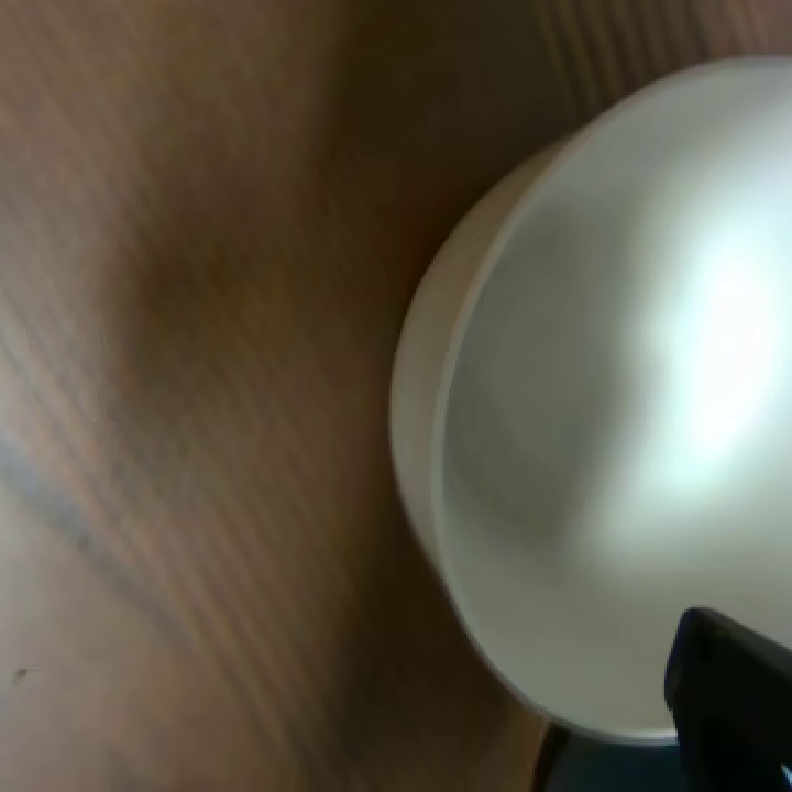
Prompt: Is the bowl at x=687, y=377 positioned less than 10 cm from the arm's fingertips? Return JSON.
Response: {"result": false}

